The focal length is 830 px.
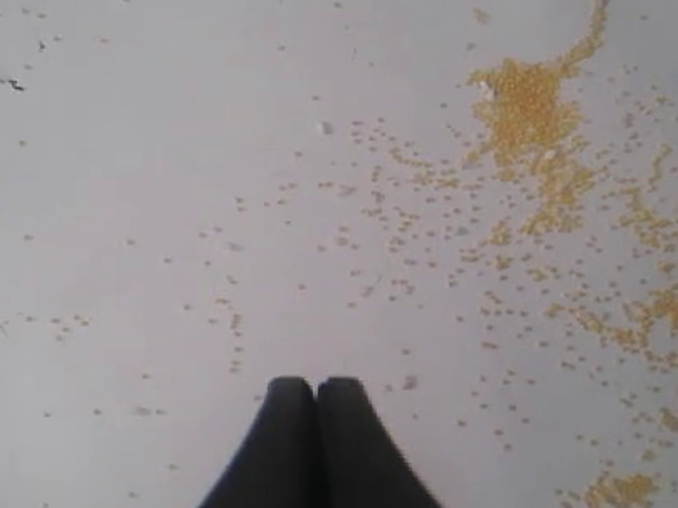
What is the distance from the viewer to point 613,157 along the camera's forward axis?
10.33 inches

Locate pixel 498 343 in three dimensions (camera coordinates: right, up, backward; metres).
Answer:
(0.048, -0.027, -0.255)

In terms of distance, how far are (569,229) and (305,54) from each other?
100mm

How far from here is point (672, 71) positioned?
26.6 centimetres

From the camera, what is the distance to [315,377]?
0.253 metres

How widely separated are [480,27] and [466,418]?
123 mm

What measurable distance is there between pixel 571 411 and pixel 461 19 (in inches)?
5.00

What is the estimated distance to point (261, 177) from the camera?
261 mm

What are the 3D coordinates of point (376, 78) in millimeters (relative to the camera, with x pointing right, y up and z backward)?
(12, 57, -266)

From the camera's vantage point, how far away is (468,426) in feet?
0.825

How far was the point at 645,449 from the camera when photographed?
9.88 inches

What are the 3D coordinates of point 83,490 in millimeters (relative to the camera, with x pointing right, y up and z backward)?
(-76, -70, -249)

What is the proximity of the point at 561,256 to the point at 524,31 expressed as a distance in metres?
0.074

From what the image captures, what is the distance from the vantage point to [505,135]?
263 mm

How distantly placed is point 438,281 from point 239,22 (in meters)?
0.106

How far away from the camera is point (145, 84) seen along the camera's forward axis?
0.869 ft

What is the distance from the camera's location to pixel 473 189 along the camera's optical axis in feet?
0.856

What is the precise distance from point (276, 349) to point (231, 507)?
17.1cm
